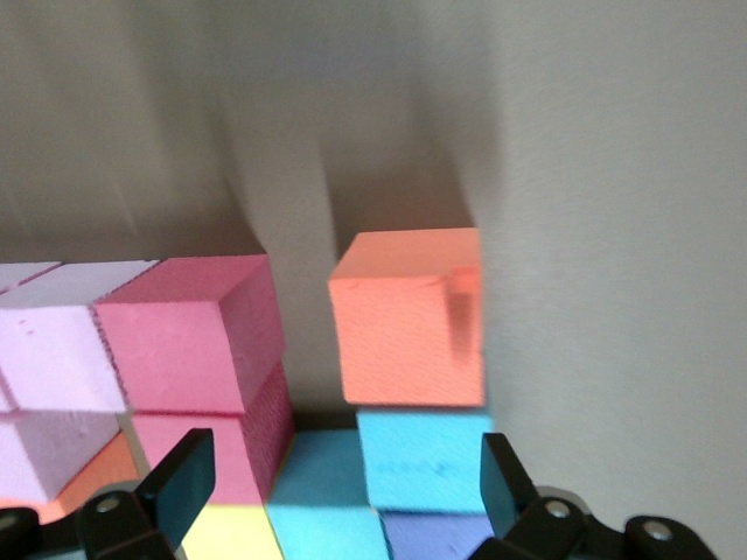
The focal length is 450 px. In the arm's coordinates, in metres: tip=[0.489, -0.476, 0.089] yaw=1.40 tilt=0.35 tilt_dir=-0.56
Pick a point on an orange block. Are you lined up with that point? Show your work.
Orange block: at (405, 288)
Spot straight below the gripper: (362, 403)
Offset right in the picture ≈ 0.018 m
Offset up in the picture ≈ 0.055 m
Picture right, in the arm's axes = (cos(yaw), sin(yaw)) = (cos(1.40), sin(1.40)) = (0.170, 0.985)
Picture up, in the arm's axes = (-sin(yaw), cos(yaw)) = (-0.985, 0.170)
Move = offset right × picture right + offset up × picture up = 0.018 × (0.170, 0.985) + 0.055 × (-0.985, 0.170) = (-0.051, 0.027) m
Target = tip + move = (0.489, -0.476) + (-0.051, 0.027) = (0.438, -0.449) m
Length of the move = √((-0.051)² + 0.027²) = 0.058 m
Lined up (within 0.02 m)? 0.058 ≥ 0.02, so no
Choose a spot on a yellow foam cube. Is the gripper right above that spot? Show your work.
Yellow foam cube: at (227, 531)
Spot straight below the gripper: (362, 403)
Offset right in the picture ≈ -0.082 m
Offset up in the picture ≈ -0.102 m
Picture right, in the arm's axes = (cos(yaw), sin(yaw)) = (cos(1.40), sin(1.40)) = (0.170, 0.985)
Picture up, in the arm's axes = (-sin(yaw), cos(yaw)) = (-0.985, 0.170)
Move = offset right × picture right + offset up × picture up = -0.082 × (0.170, 0.985) + (-0.102) × (-0.985, 0.170) = (0.087, -0.098) m
Target = tip + move = (0.489, -0.476) + (0.087, -0.098) = (0.576, -0.574) m
Length of the move = √(0.087² + (-0.098)²) = 0.131 m
Lined up (within 0.02 m)? 0.131 ≥ 0.02, so no
